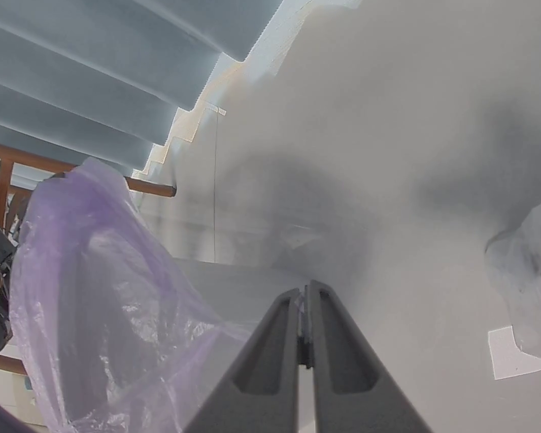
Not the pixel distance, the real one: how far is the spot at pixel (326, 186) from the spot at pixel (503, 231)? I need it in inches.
about 7.6in
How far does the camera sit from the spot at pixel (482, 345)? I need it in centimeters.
about 15.8cm
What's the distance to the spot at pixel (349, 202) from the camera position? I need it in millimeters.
about 279mm
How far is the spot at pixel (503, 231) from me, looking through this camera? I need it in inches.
about 6.1in
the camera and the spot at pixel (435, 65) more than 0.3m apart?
no
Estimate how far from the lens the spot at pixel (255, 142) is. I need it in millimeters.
about 427mm
